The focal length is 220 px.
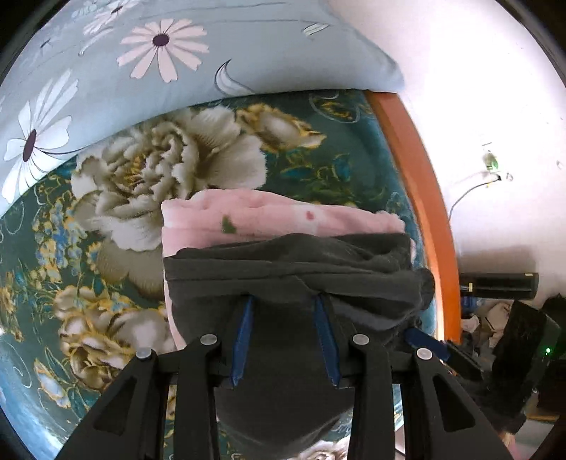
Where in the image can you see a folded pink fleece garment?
(275, 216)

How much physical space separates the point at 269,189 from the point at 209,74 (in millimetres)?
172

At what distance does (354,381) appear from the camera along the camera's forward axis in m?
0.064

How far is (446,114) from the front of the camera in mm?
787

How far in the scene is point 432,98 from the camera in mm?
794

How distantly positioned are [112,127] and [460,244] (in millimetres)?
1772

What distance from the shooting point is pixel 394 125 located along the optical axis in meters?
0.360

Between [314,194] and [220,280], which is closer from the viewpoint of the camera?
[220,280]

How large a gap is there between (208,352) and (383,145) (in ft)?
1.373

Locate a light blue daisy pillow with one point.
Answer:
(177, 59)

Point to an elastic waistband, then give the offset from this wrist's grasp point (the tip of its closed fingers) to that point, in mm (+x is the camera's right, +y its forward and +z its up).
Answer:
(293, 269), offset (7, -13, 20)

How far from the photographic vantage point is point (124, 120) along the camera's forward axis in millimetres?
186

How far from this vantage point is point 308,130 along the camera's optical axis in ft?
0.959

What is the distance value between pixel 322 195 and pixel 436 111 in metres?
1.198

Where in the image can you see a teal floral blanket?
(105, 247)

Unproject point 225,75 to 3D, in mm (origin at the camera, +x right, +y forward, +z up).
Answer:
(-72, 207, 209)

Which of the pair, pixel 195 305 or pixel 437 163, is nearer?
pixel 195 305

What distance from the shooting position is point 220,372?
0.064 meters

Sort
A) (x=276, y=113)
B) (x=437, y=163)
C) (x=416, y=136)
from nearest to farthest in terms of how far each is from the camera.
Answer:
(x=276, y=113) < (x=416, y=136) < (x=437, y=163)

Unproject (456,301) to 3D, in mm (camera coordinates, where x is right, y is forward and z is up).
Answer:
(443, 402, -150)

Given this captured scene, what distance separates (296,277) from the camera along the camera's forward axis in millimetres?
116
